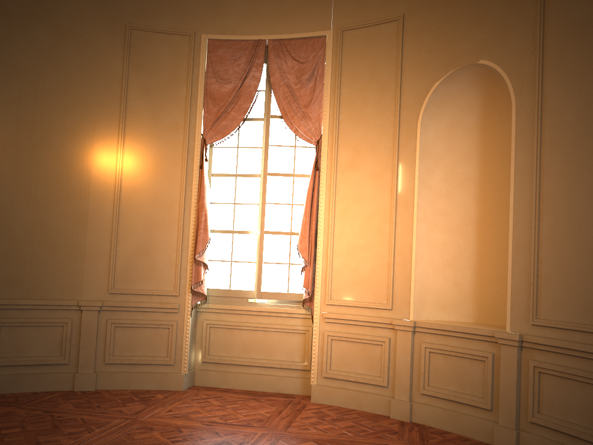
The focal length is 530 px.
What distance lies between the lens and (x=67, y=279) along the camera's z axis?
17.8 feet

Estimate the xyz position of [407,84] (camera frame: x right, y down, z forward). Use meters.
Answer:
(1.05, -1.30, 5.05)

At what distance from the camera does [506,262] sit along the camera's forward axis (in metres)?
4.59

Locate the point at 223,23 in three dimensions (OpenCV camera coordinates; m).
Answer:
(-0.78, -2.13, 5.87)

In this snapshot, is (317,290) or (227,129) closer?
(317,290)

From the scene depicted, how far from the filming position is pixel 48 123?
547cm

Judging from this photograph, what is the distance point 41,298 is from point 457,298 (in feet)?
13.2

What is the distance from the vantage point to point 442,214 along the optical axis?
196 inches

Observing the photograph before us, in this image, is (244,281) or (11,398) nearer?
(11,398)

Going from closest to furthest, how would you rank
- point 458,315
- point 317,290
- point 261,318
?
point 458,315 → point 317,290 → point 261,318

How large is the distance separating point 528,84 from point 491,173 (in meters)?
0.95

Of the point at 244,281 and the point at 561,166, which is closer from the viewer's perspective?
the point at 561,166

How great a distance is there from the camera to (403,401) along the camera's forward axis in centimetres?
468

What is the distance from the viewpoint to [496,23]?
14.6 ft

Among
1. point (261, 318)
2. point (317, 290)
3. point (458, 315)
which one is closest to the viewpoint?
point (458, 315)

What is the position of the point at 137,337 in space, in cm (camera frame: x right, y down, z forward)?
(-164, 118, 554)

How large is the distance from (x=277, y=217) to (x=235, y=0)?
2.38 metres

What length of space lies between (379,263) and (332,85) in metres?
1.89

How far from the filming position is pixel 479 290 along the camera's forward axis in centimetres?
481

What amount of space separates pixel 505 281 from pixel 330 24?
311cm

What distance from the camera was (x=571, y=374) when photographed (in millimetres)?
3545

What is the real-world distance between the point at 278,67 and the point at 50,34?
89.6 inches

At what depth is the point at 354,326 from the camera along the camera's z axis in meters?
5.11
